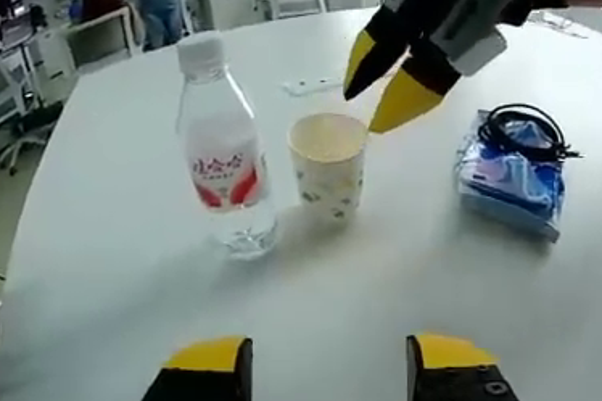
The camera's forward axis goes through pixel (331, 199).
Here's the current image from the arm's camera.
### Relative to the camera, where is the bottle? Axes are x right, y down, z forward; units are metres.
(-0.067, -0.034, 0.193)

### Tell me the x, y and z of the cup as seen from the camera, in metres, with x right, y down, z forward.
(-0.004, -0.042, 0.292)

